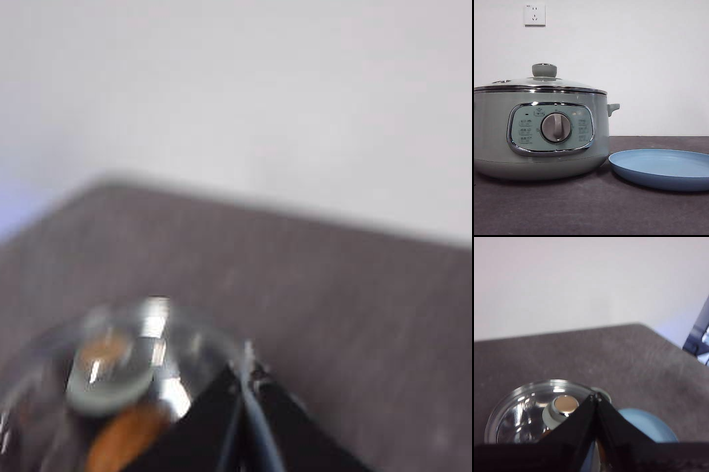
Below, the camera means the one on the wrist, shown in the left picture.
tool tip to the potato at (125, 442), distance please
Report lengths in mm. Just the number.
403
